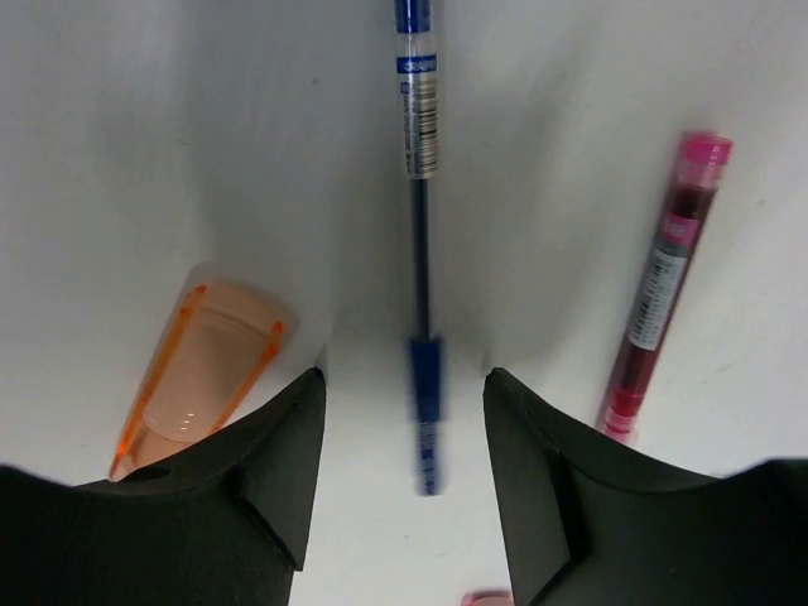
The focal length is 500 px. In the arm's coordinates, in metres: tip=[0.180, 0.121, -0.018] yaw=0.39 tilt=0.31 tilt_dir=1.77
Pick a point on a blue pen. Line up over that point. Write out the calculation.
Blue pen: at (417, 62)
Spot straight below the gripper: (403, 372)
Offset right in the image ≈ 0.004 m
Offset up in the image ≈ 0.086 m
Image right, in the arm's axes = (cos(yaw), sin(yaw)) = (cos(0.39), sin(0.39)) = (0.925, 0.380)
Image up, in the arm's axes = (-sin(yaw), cos(yaw)) = (-0.380, 0.925)
Move = offset right * image right + offset up * image up = 0.004 * (0.925, 0.380) + 0.086 * (-0.380, 0.925) = (-0.029, 0.081) m
New position = tip + move = (0.180, 0.121) + (-0.029, 0.081) = (0.151, 0.202) m
Length of the move = sqrt((-0.029)^2 + 0.081^2) = 0.086 m
Already lined up (within 0.02 m)? 0.086 >= 0.02, so no
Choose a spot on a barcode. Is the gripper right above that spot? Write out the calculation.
Barcode: at (665, 270)
Spot straight below the gripper: (403, 372)
Offset right in the image ≈ 0.071 m
Offset up in the image ≈ 0.036 m
Image right, in the arm's axes = (cos(yaw), sin(yaw)) = (cos(0.39), sin(0.39)) = (0.925, 0.380)
Image up, in the arm's axes = (-sin(yaw), cos(yaw)) = (-0.380, 0.925)
Move = offset right * image right + offset up * image up = 0.071 * (0.925, 0.380) + 0.036 * (-0.380, 0.925) = (0.052, 0.060) m
New position = tip + move = (0.180, 0.121) + (0.052, 0.060) = (0.232, 0.181) m
Length of the move = sqrt(0.052^2 + 0.060^2) = 0.079 m
Lined up (within 0.02 m)? 0.079 >= 0.02, so no
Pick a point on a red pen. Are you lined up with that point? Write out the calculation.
Red pen: at (705, 152)
Spot straight below the gripper: (403, 372)
Offset right in the image ≈ 0.073 m
Offset up in the image ≈ 0.066 m
Image right, in the arm's axes = (cos(yaw), sin(yaw)) = (cos(0.39), sin(0.39)) = (0.925, 0.380)
Image up, in the arm's axes = (-sin(yaw), cos(yaw)) = (-0.380, 0.925)
Move = offset right * image right + offset up * image up = 0.073 * (0.925, 0.380) + 0.066 * (-0.380, 0.925) = (0.042, 0.089) m
New position = tip + move = (0.180, 0.121) + (0.042, 0.089) = (0.222, 0.210) m
Length of the move = sqrt(0.042^2 + 0.089^2) = 0.098 m
Lined up (within 0.02 m)? 0.098 >= 0.02, so no
